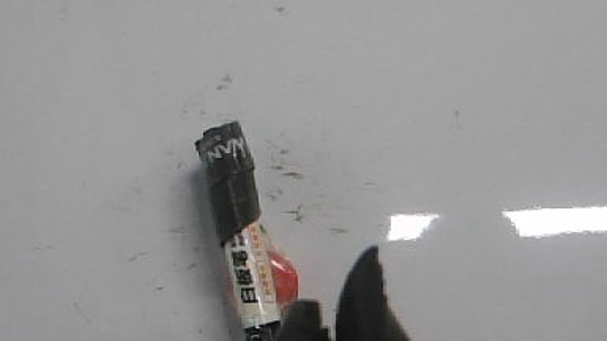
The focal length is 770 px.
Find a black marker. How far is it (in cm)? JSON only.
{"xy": [223, 149], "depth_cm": 30.7}
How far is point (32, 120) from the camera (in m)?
0.34
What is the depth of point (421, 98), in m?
0.34
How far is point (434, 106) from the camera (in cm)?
34.1
